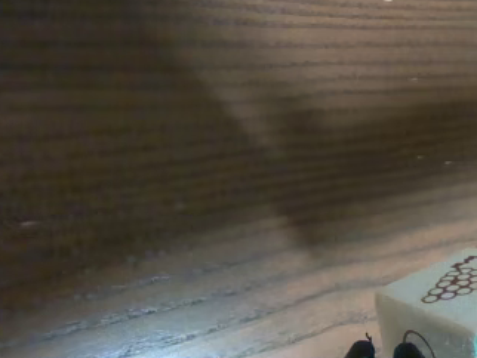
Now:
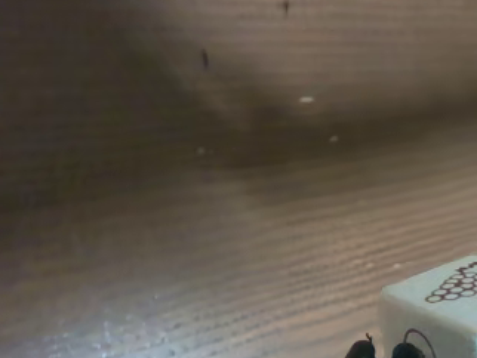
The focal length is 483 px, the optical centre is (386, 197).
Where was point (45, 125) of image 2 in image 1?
out of view
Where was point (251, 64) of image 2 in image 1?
out of view
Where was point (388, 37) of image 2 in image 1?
out of view
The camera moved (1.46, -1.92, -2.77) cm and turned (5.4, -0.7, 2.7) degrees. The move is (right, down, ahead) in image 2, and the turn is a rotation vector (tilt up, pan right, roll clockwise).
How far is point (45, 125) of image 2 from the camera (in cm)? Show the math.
Match in image 1: out of view, so can't triangulate
Estimated depth ≈ 13.3 cm
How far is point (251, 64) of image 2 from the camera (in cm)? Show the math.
Match in image 1: out of view, so can't triangulate
Estimated depth ≈ 16.9 cm
